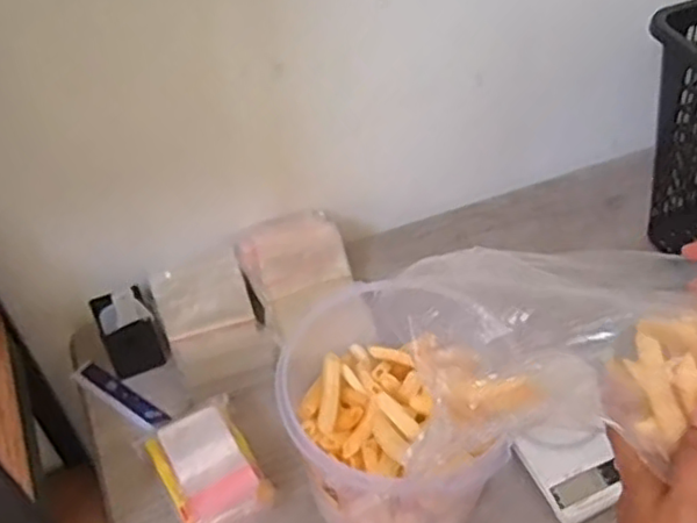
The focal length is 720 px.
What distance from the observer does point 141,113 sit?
785 millimetres

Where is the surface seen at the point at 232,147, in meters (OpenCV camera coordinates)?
(-0.131, -0.130, 0.840)

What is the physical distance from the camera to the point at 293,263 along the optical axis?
2.821 feet

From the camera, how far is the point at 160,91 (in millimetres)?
779

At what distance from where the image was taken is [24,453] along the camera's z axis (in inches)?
27.79

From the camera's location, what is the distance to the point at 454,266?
1.890 ft

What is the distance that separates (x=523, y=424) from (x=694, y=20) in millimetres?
601

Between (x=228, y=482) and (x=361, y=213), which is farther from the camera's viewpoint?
(x=361, y=213)

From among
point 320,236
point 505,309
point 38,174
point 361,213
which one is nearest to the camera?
point 505,309

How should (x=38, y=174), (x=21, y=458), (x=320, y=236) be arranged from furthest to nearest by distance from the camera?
(x=320, y=236)
(x=38, y=174)
(x=21, y=458)

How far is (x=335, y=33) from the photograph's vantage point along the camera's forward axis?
825 millimetres

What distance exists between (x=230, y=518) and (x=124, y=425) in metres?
0.185

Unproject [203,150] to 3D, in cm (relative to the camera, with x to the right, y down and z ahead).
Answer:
(-16.1, -12.5, 83.1)

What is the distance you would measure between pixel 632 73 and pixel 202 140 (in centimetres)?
69.8

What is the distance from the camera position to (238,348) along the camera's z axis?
808 millimetres

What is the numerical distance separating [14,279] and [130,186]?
0.560ft

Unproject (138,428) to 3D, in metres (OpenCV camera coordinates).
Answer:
(-0.223, 0.179, 0.793)

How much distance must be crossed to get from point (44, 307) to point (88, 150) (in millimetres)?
214

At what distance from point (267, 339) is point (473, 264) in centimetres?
32.9

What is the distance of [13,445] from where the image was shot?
0.700 metres

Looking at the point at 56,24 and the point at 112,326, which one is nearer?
the point at 56,24

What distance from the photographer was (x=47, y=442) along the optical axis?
1.027m
